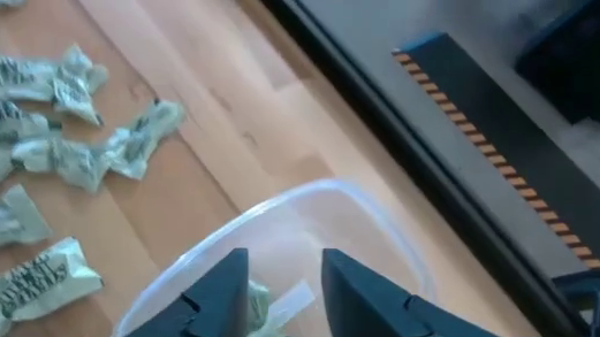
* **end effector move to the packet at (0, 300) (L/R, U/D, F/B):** Left by 119 millimetres, down by 37 millimetres, forward by 37 millimetres.
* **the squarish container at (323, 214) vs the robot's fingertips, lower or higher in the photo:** Higher.
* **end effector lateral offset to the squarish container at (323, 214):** Right by 30 millimetres.
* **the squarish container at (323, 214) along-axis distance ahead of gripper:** 121 millimetres.
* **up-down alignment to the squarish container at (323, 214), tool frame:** Down by 32 millimetres.
